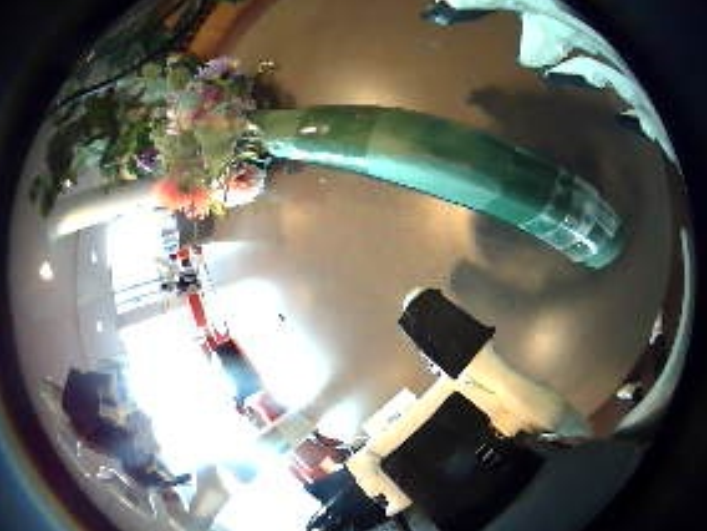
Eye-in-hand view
[INFO] the worktop at [357, 243] distance to camera: 0.151 m
[INFO] the spot at pixel [304, 118] camera range: 0.092 m
[INFO] the spot at pixel [474, 272] depth: 0.104 m
